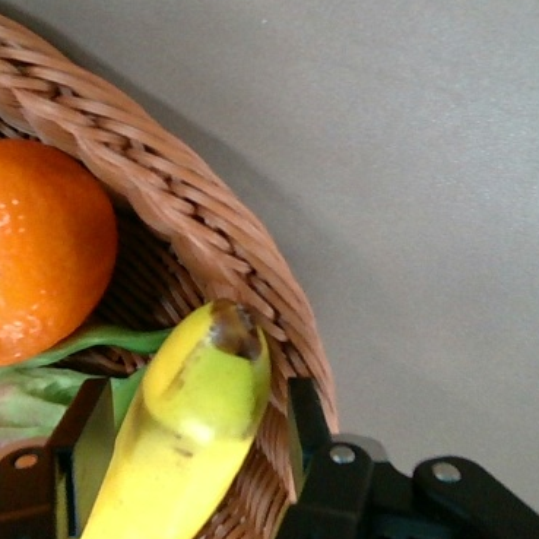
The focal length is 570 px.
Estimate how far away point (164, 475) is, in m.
0.148
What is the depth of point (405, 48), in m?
0.199
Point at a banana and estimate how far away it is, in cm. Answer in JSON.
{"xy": [195, 415], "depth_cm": 14.1}
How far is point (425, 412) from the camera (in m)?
0.232
